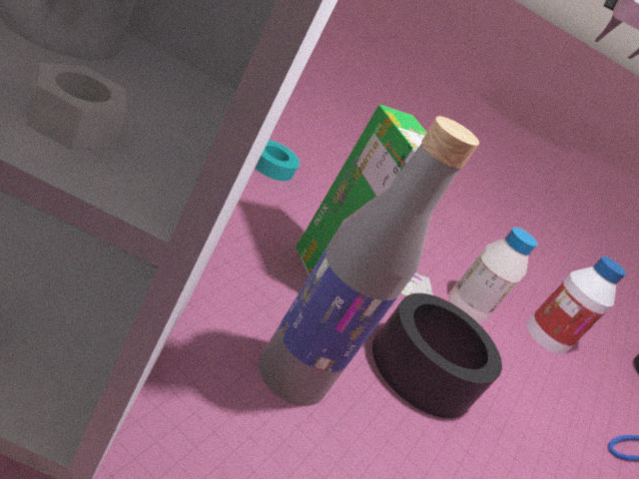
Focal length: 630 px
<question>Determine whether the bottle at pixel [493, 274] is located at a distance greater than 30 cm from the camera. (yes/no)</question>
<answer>Yes.</answer>
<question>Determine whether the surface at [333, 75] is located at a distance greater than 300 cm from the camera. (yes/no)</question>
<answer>No.</answer>
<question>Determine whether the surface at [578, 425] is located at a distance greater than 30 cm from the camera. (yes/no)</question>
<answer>Yes.</answer>
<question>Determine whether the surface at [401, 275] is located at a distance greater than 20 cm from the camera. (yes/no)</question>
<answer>Yes.</answer>
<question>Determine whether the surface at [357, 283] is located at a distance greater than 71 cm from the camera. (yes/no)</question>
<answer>No.</answer>
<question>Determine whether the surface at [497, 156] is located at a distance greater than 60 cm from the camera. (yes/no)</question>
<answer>Yes.</answer>
